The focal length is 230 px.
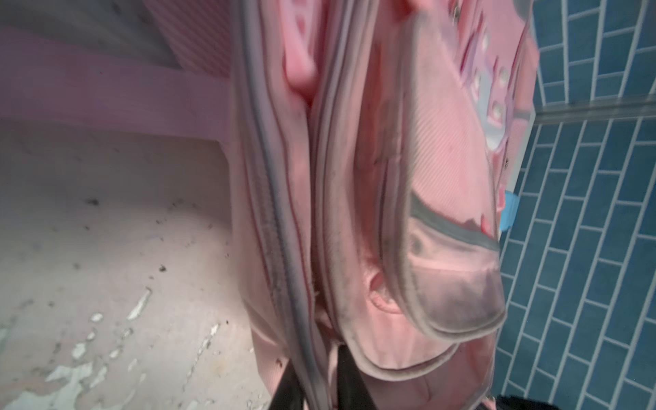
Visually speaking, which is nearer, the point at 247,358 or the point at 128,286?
the point at 128,286

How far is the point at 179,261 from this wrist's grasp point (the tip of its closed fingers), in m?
0.090

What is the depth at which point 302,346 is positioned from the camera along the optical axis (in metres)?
0.070

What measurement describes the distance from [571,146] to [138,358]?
0.909 meters

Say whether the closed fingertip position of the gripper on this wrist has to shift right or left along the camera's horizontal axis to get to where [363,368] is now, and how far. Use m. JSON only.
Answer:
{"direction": "right", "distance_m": 0.019}

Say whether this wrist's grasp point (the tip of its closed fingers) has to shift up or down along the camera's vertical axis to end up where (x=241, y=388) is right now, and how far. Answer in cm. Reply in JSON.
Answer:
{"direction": "down", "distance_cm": 6.4}

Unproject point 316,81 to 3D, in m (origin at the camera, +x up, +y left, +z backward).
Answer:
(0.042, 0.001, -0.073)

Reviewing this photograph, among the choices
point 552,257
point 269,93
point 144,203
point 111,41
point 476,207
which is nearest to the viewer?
point 269,93

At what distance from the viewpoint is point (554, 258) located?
584 mm

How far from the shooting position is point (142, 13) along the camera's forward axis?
0.095 metres

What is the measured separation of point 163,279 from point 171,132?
0.072 meters

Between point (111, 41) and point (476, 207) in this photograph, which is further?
point (476, 207)

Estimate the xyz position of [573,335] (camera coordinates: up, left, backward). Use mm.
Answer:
(-248, -605, -544)

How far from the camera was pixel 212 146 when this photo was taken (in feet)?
0.408

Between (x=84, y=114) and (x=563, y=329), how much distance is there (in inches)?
34.50

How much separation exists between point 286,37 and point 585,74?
0.739m

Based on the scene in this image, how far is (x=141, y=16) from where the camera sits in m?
0.095

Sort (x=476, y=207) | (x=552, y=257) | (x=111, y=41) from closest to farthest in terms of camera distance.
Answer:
(x=111, y=41) → (x=476, y=207) → (x=552, y=257)

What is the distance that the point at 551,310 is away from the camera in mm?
575

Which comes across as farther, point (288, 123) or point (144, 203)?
point (144, 203)

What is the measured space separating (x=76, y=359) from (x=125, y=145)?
0.320 feet

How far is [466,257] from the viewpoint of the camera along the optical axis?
0.130 m

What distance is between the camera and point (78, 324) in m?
0.106

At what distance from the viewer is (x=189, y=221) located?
12.6 centimetres

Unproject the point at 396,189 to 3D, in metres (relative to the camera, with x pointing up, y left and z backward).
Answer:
(0.012, -0.029, -0.086)

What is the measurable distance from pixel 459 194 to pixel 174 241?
0.155 metres

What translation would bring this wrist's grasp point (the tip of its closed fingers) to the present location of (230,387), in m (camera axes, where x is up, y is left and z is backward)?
(-0.061, 0.063, -0.072)
